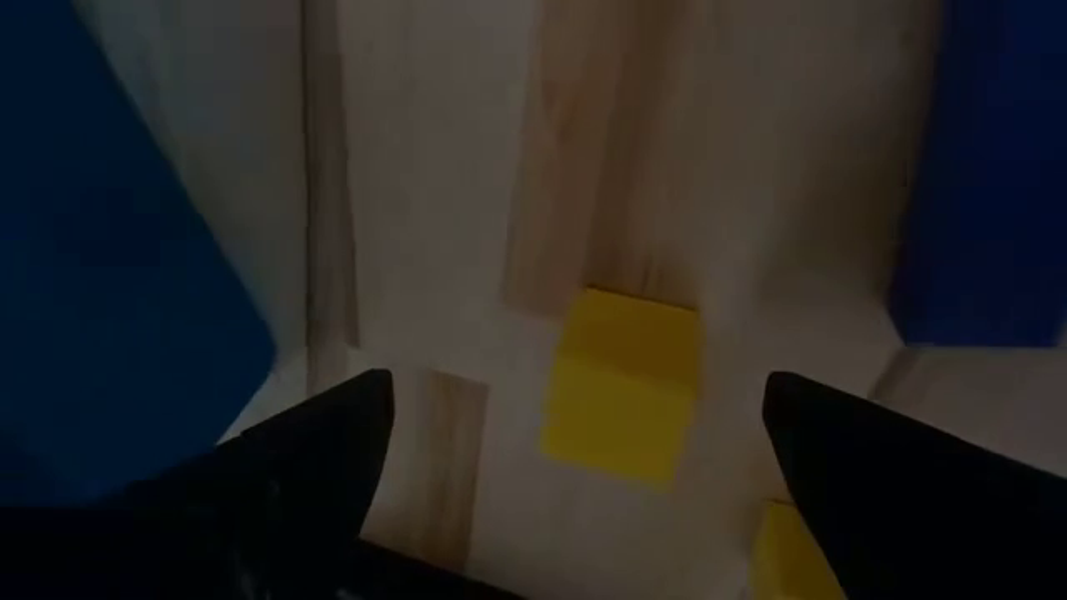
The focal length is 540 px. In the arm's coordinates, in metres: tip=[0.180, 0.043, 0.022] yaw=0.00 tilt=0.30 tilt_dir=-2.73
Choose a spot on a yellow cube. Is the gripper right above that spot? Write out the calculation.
Yellow cube: pixel (626, 384)
Spot straight below the gripper: (588, 394)
Gap right in the image: about 0.008 m
Gap up in the image: about 0.004 m
Image right, in the arm's axes = (cos(yaw), sin(yaw)) = (cos(0.00), sin(0.00)) = (1.000, 0.000)
Image up, in the arm's axes = (-sin(yaw), cos(yaw)) = (0.000, 1.000)
Move = gap right * image right + gap up * image up = 0.008 * (1.000, 0.000) + 0.004 * (0.000, 1.000) = (0.008, 0.004) m
New position = tip + move = (0.180, 0.043) + (0.008, 0.004) = (0.188, 0.047) m
Distance to move = sqrt(0.008^2 + 0.004^2) = 0.009 m
Lined up (within 0.02 m)? 0.009 < 0.02, so yes
